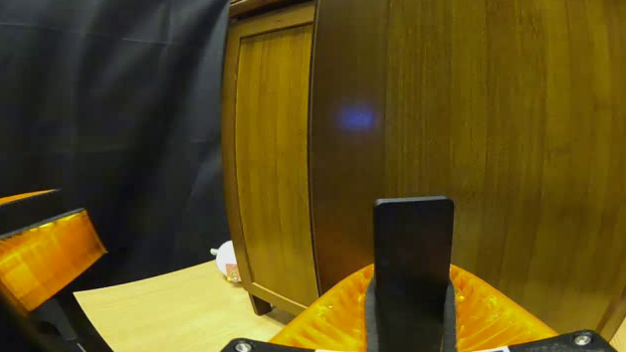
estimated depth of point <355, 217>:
15.3 centimetres
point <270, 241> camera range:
47.5 centimetres
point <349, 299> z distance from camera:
11.8 centimetres
